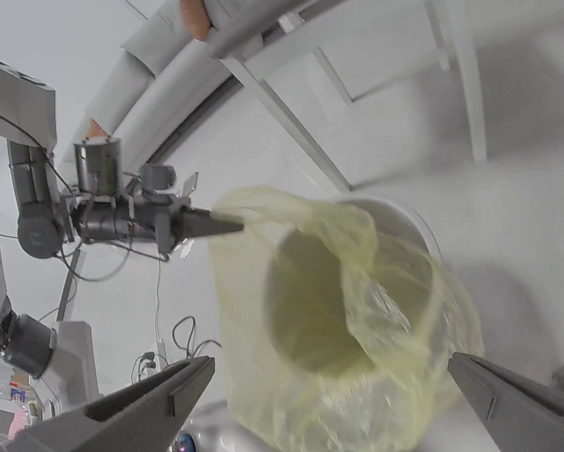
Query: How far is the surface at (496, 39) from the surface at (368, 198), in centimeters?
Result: 81.0
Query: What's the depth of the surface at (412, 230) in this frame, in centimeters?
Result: 25.3
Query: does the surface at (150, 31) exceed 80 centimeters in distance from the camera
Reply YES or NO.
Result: YES
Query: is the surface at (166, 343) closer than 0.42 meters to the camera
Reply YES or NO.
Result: NO
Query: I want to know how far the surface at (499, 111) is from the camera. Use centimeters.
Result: 43.5
